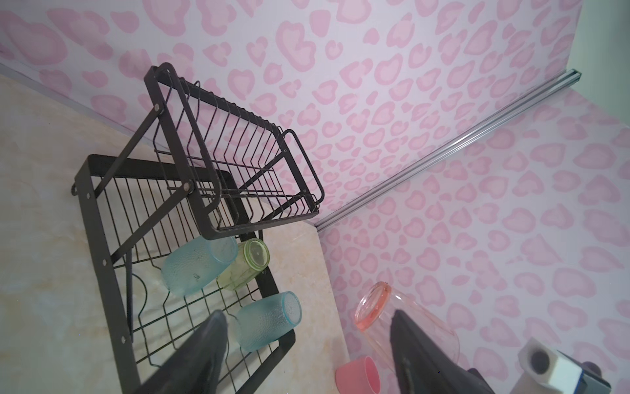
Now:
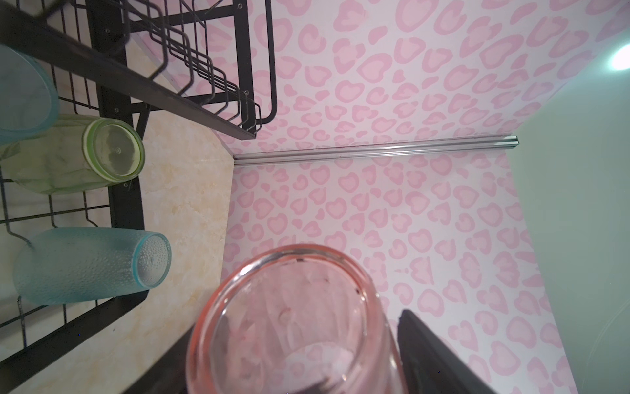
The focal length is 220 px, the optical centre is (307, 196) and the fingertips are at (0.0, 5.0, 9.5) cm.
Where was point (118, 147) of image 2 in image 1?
[257, 252]
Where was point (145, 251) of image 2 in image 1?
[286, 303]
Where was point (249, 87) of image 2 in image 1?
[304, 187]
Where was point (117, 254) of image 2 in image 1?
[274, 308]
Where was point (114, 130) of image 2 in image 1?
[253, 244]
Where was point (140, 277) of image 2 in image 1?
[289, 318]
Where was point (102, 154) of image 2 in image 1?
[252, 258]
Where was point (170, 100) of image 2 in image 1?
[271, 223]
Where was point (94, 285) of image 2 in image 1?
[269, 329]
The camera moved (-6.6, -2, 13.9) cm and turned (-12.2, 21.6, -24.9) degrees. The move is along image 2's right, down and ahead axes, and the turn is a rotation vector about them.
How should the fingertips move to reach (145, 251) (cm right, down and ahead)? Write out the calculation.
Match in image 1: (286, 303)
Lens distortion: small, but non-square pixels can throw off triangulation
Depth ≈ 23.9 cm
Right of the camera ≈ -17.6 cm
Down from the camera ≈ 5.6 cm
Offset = (right, down, depth) - fingertips = (-17.6, 5.6, 23.9) - (0.0, 5.0, 9.5) = (-17.6, 0.6, 14.4) cm
Would the fingertips close on that exact spot? no
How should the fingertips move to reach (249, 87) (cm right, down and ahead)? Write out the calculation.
Match in image 1: (304, 187)
Lens distortion: small, but non-square pixels can throw off triangulation
Depth ≈ 27.4 cm
Right of the camera ≈ -7.3 cm
Down from the camera ≈ -12.7 cm
Offset = (right, down, depth) - fingertips = (-7.3, -12.7, 27.4) - (0.0, 5.0, 9.5) = (-7.3, -17.7, 17.9) cm
Would the fingertips close on that exact spot? no
